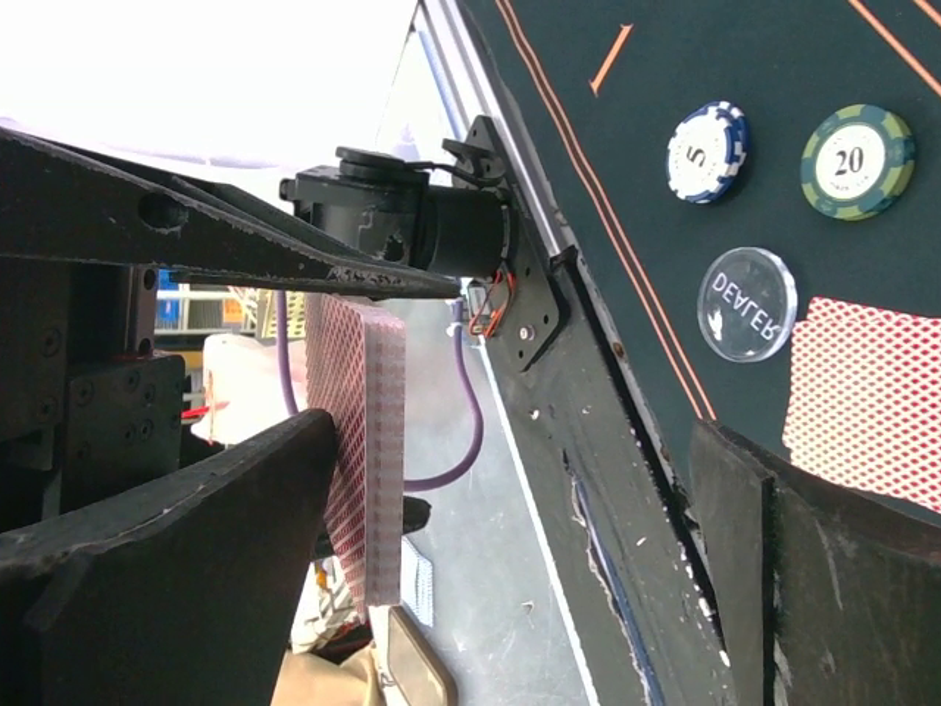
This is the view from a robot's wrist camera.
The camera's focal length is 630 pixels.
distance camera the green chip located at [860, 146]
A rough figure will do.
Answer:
Approx. 22 cm
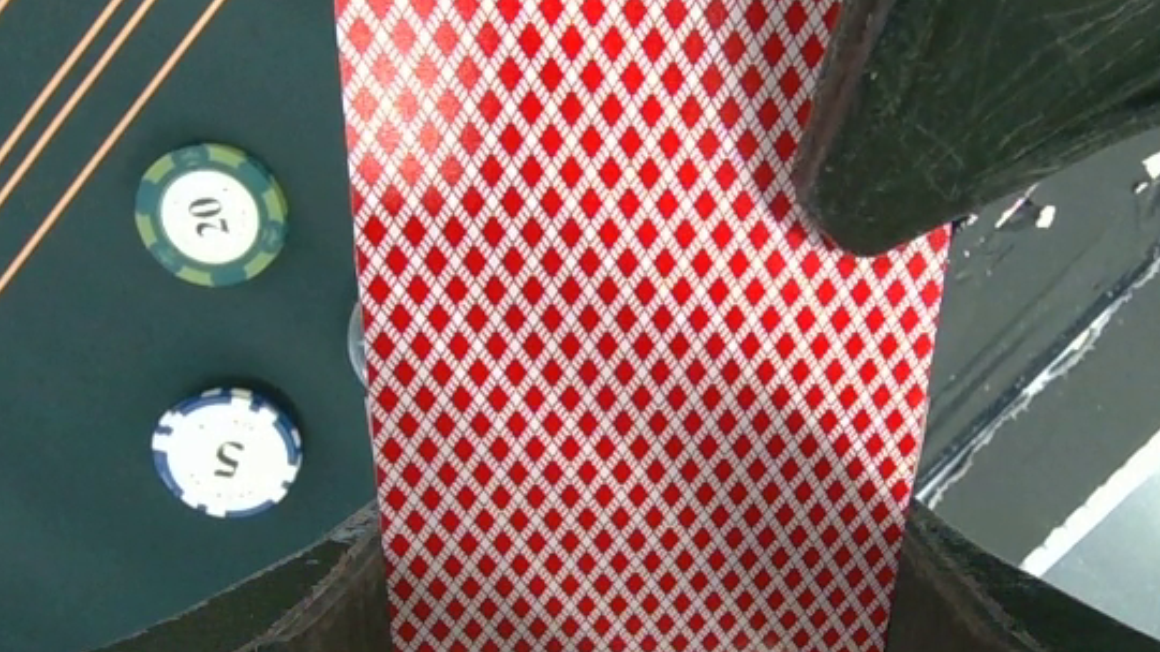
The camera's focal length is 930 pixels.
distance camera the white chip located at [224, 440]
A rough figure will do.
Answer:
Approx. 28 cm
